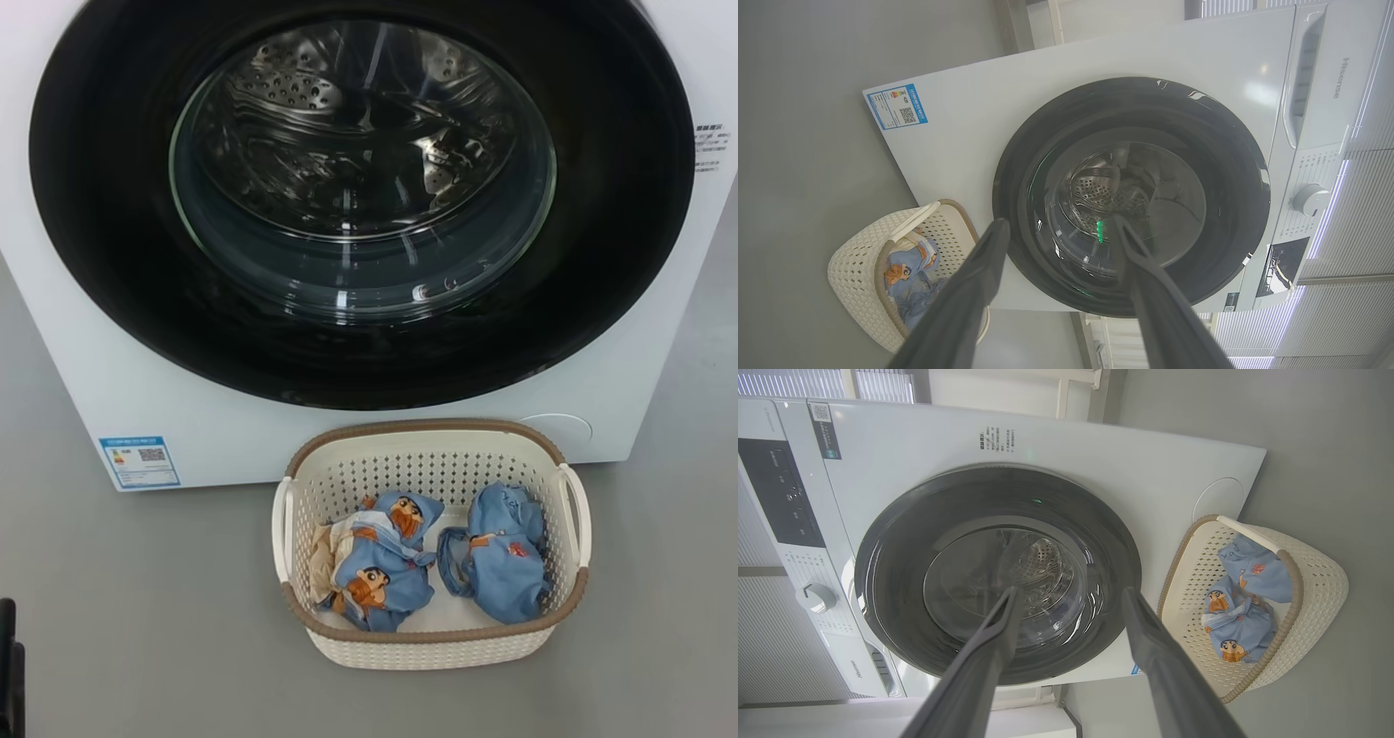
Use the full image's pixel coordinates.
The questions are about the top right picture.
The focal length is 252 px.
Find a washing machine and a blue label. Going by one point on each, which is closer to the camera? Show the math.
Washing machine: at (1148, 56), depth ≈ 34.8 cm
Blue label: at (897, 106), depth ≈ 43.7 cm
Comparison: 34.8 < 43.7
Closer to the camera: washing machine
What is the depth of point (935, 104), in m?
0.43
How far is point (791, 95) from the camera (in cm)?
35.0
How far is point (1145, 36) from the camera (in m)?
0.34
